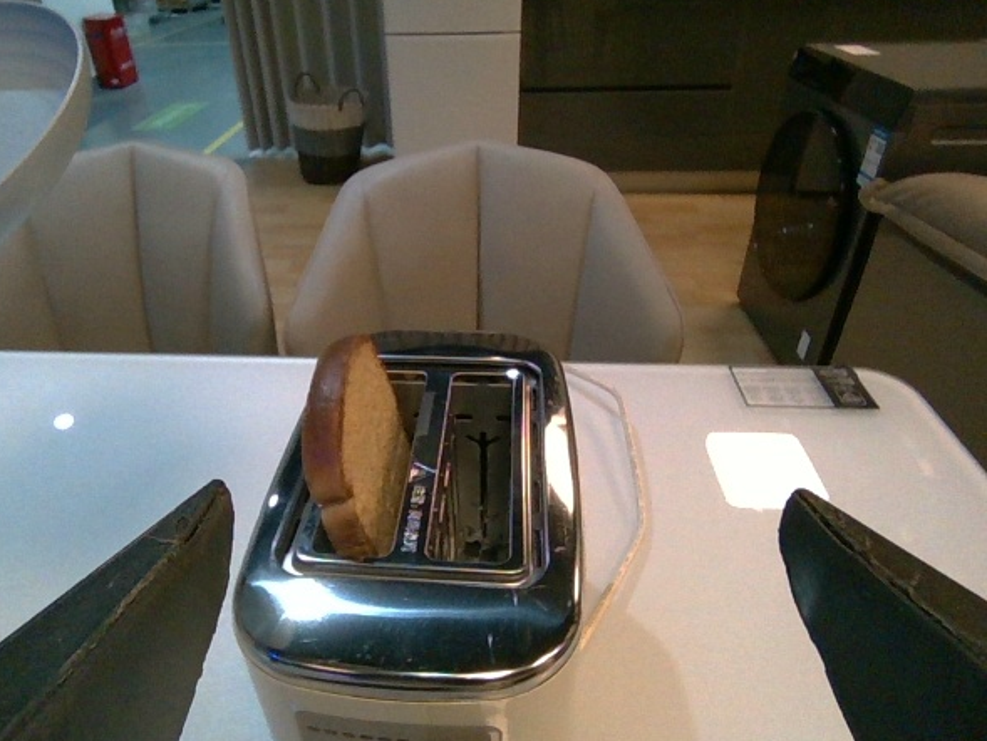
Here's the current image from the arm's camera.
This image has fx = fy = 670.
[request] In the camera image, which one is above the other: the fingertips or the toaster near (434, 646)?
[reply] the fingertips
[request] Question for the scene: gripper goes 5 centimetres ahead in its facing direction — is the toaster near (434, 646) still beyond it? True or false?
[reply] true
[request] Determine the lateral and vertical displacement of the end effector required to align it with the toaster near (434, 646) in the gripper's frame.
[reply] left 1.4 centimetres, down 15.8 centimetres
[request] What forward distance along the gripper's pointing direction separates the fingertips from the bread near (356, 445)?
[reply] approx. 17.7 centimetres
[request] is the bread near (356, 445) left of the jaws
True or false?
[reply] true
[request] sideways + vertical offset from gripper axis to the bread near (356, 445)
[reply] left 5.3 centimetres, down 12.3 centimetres
